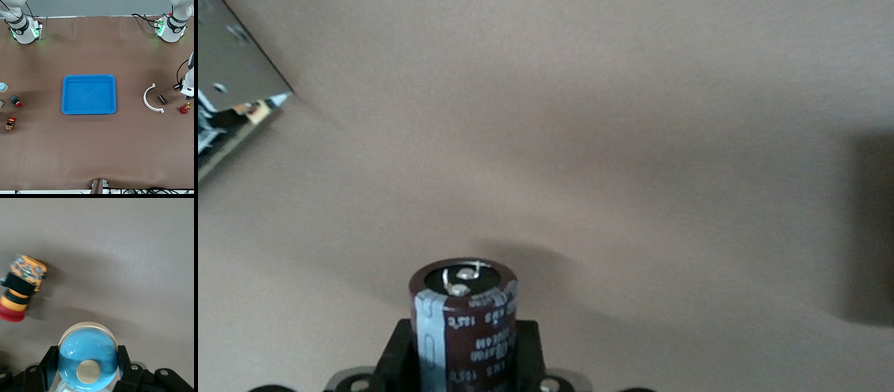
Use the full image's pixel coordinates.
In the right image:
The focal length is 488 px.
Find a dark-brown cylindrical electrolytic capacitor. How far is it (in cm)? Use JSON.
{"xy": [463, 354], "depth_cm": 12.7}
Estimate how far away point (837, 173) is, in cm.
14.4
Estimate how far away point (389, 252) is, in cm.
19.0
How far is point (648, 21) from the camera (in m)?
0.142
